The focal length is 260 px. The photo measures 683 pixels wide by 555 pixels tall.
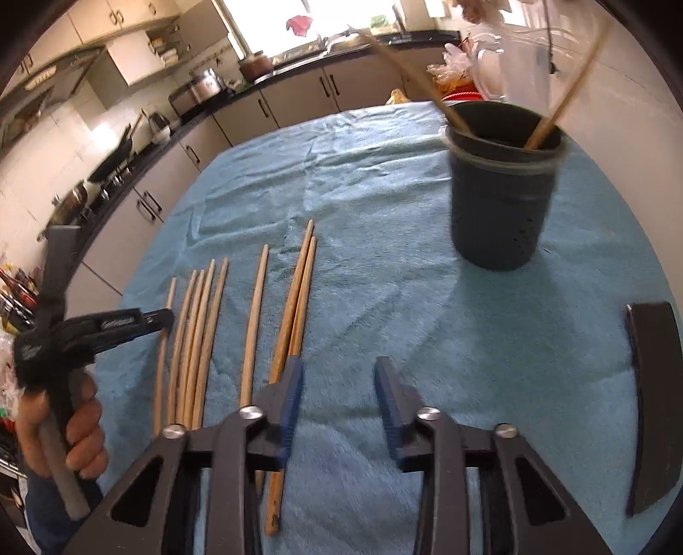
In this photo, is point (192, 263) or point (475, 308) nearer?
point (475, 308)

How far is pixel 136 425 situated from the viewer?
182mm

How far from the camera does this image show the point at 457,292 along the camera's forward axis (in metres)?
0.168

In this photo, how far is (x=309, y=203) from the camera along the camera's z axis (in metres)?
0.272

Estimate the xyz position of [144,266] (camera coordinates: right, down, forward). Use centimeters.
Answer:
(-30.9, -4.7, 33.7)

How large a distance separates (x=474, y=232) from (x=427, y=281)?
49mm

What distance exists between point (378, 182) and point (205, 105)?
5.187ft

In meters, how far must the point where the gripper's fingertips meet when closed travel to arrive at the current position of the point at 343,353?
0.041

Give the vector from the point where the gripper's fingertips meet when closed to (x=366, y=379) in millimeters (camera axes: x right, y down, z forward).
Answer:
(17, 15, 26)

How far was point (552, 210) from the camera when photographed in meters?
0.174

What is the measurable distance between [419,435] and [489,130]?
0.188 metres

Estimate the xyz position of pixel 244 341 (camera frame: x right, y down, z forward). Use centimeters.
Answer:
(-7.3, 3.7, 19.9)

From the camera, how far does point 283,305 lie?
0.679 feet

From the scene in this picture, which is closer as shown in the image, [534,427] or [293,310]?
[534,427]

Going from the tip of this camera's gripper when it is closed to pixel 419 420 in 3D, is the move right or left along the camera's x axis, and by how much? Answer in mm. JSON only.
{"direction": "right", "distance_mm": 25}

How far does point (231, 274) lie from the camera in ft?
0.816

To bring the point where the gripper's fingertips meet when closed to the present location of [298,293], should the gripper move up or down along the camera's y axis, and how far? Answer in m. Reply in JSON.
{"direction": "up", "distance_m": 0.038}

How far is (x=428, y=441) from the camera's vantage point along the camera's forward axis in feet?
0.222

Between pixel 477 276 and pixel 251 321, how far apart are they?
0.176 meters

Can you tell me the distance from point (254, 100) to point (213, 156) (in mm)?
401

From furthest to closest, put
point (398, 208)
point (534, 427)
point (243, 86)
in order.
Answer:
point (243, 86) → point (398, 208) → point (534, 427)

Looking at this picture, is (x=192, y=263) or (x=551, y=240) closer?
(x=551, y=240)

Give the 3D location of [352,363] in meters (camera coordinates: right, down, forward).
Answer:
(0.010, 0.043, 0.164)

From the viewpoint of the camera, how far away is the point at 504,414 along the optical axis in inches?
4.56

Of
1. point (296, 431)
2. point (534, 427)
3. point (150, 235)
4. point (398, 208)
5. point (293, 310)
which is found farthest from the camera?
point (150, 235)

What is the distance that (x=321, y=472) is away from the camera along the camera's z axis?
130mm

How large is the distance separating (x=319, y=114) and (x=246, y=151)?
1014 mm
